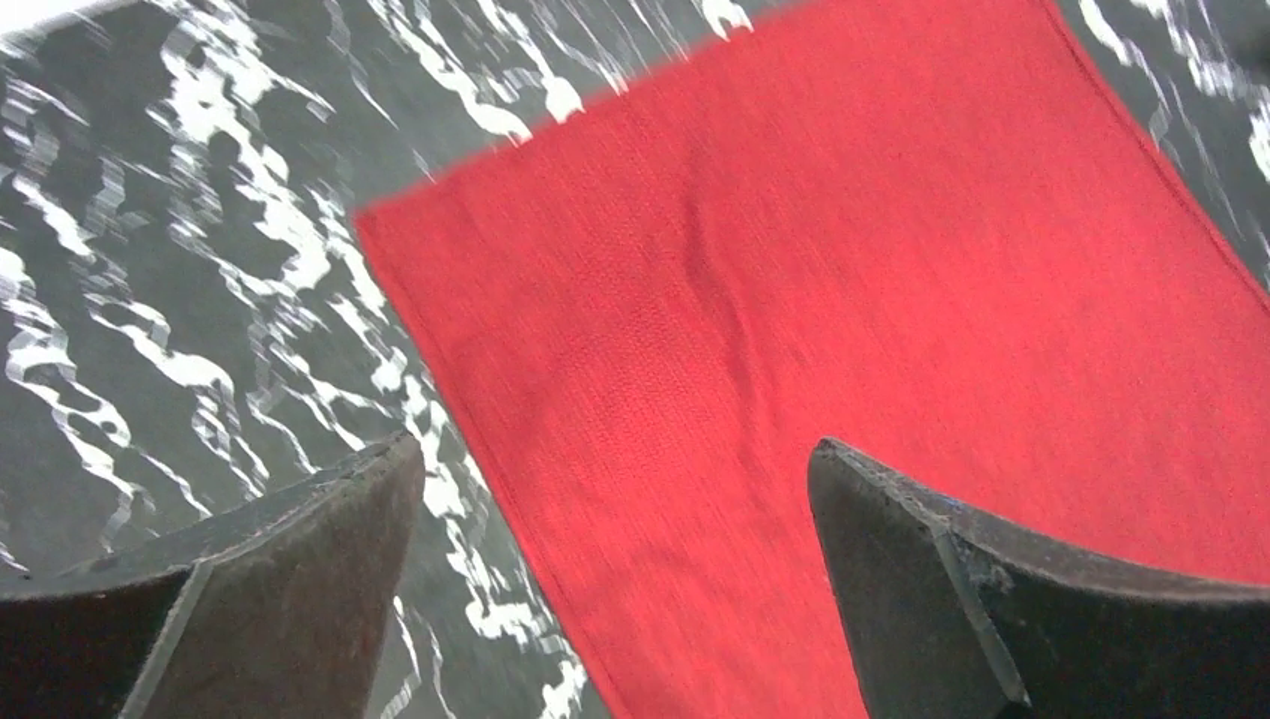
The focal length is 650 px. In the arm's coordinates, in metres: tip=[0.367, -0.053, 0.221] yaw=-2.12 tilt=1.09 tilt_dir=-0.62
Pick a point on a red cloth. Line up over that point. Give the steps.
Red cloth: at (861, 240)
Going straight down, the gripper lands at: (568, 479)
Offset right in the image ≈ 0.179 m
Offset up in the image ≈ 0.147 m
Image right, in the arm's axes = (cos(yaw), sin(yaw)) = (cos(-2.12), sin(-2.12)) = (-0.522, -0.853)
Image up, in the arm's axes = (-sin(yaw), cos(yaw)) = (0.853, -0.522)
Move = offset right × image right + offset up × image up = 0.179 × (-0.522, -0.853) + 0.147 × (0.853, -0.522) = (0.032, -0.229) m
Goal = tip + move = (0.367, -0.053) + (0.032, -0.229) = (0.399, -0.282) m
Length of the move = √(0.032² + (-0.229)²) = 0.231 m
Lined up already (within 0.02 m)? 0.231 ≥ 0.02, so no
